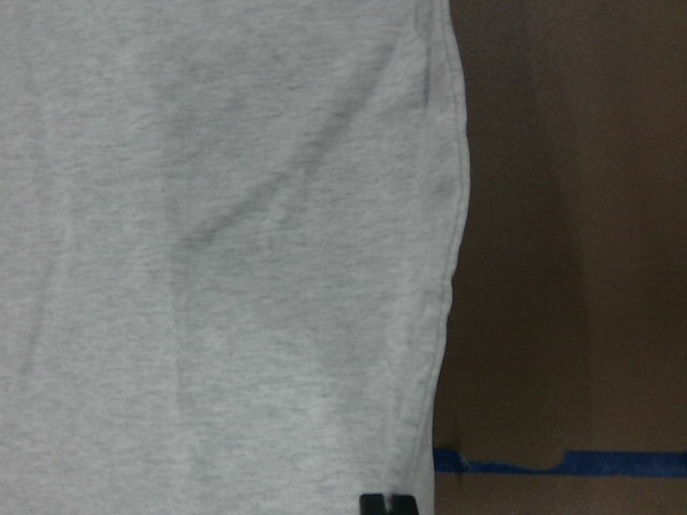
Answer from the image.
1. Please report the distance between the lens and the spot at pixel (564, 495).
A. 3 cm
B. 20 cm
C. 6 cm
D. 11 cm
B
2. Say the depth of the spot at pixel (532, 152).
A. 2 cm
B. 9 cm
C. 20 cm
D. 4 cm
C
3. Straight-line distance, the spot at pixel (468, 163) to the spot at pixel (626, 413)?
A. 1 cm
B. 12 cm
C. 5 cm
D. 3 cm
B
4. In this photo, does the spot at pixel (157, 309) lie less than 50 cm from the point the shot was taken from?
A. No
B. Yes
B
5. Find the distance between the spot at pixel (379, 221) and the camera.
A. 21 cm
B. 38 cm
A
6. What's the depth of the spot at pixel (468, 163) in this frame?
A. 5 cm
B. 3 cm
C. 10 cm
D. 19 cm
D
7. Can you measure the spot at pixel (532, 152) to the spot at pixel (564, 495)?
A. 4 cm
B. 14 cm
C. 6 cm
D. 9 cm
B
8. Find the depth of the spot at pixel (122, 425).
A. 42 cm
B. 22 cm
B
